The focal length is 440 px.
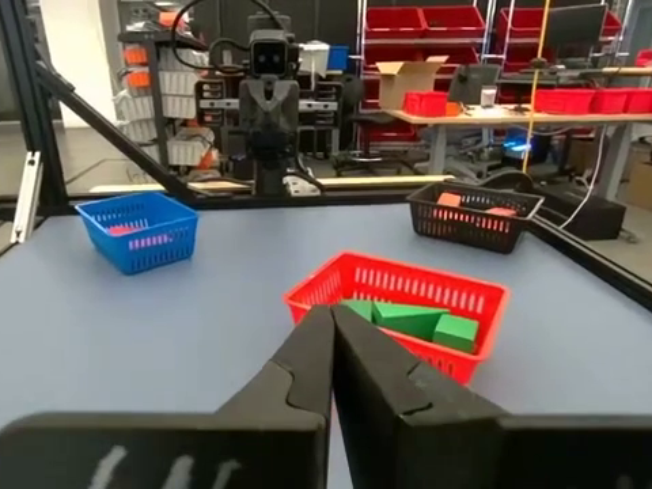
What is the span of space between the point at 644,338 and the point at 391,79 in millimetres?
2487

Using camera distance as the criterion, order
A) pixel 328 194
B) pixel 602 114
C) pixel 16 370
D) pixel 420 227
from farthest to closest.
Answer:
pixel 602 114 > pixel 328 194 > pixel 420 227 > pixel 16 370

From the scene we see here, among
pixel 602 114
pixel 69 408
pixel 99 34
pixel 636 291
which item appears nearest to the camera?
pixel 69 408

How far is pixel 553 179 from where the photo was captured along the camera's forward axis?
3756mm

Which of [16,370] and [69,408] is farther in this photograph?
[16,370]

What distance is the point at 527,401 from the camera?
32.9cm

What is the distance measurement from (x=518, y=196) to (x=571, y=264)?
13.0 cm

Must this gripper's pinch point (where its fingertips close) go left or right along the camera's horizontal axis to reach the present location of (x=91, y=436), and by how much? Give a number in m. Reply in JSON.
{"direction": "left", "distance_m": 0.019}

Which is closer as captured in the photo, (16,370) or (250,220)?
(16,370)

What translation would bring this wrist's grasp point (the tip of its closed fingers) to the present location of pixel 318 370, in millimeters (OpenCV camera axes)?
(-1, 1, -39)

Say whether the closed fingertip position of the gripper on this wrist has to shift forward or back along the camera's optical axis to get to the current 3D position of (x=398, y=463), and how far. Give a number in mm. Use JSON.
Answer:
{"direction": "back", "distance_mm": 50}

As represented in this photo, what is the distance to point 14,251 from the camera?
543 millimetres

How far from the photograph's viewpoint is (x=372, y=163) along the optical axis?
4077 mm

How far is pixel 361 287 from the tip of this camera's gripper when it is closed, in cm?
31.7

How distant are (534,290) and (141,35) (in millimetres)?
2706

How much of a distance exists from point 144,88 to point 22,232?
91.41 inches

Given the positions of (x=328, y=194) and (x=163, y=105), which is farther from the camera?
(x=163, y=105)

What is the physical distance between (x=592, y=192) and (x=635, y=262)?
70.0 cm

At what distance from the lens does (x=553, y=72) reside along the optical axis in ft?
10.69

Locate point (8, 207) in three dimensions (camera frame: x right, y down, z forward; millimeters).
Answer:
(-520, -61, 670)

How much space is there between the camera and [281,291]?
0.47 m

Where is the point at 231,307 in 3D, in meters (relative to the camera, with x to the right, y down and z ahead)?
(-0.096, 0.064, 0.434)

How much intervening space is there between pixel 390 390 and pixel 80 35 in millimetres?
4892

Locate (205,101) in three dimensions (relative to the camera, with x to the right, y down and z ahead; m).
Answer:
(-0.155, -0.184, 0.552)

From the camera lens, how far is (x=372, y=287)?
1.374 feet

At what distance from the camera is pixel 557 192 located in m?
3.15

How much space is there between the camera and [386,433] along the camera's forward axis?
6.4cm
